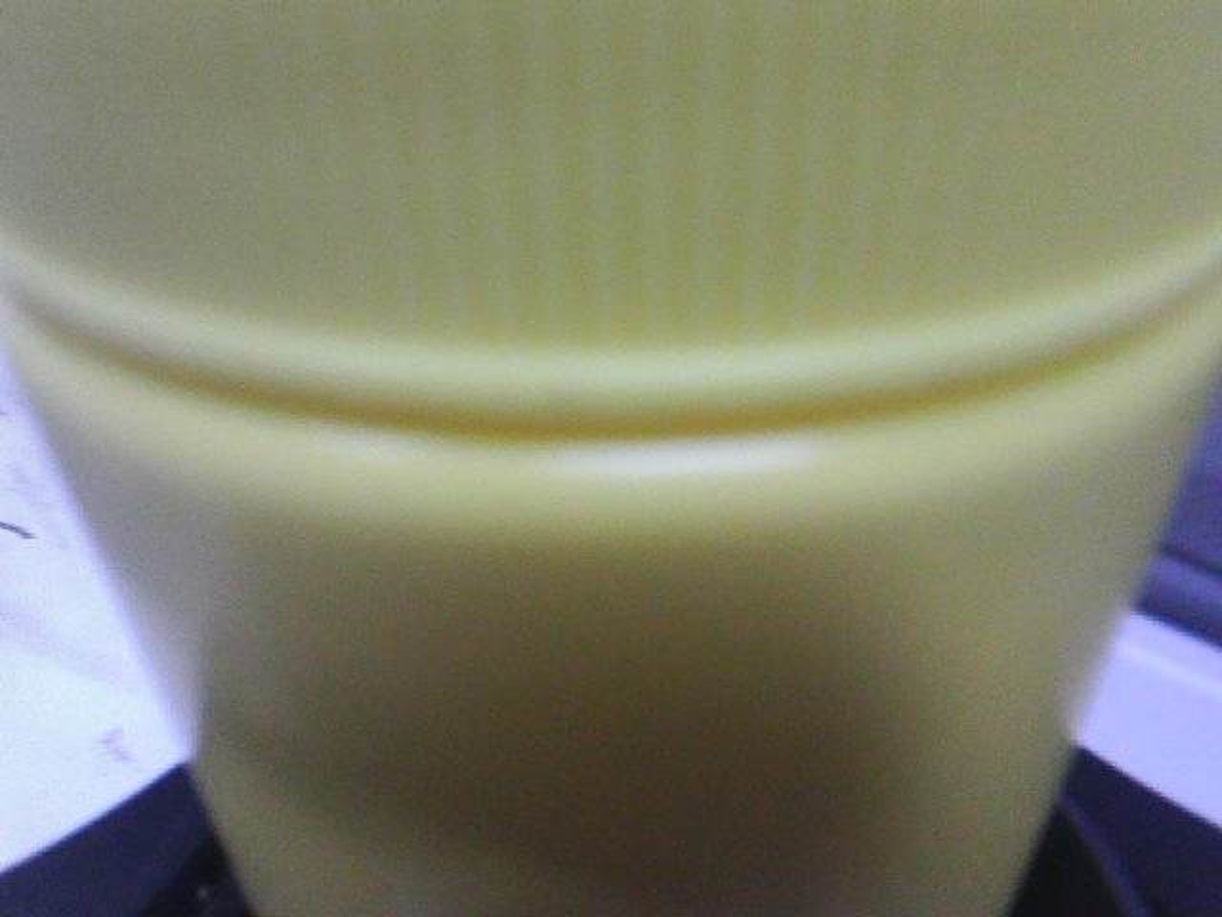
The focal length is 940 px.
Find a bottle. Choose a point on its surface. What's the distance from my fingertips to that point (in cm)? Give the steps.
Where the fingertips would meet: pixel (629, 694), depth ≈ 11.7 cm
Bottle: pixel (621, 430), depth ≈ 6.5 cm
Forward = object depth - fingertip depth = 6.5 - 11.7 = -5.2 cm
Right of the fingertips ≈ -0.2 cm
Down from the fingertips ≈ -3.2 cm
Straight-line distance = √(forward² + right² + down²) = √((-5.2)² + (-0.2)² + (-3.2)²) = 6.1 cm
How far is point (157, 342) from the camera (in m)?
0.077
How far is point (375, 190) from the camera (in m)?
0.067
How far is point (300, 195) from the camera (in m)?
0.068
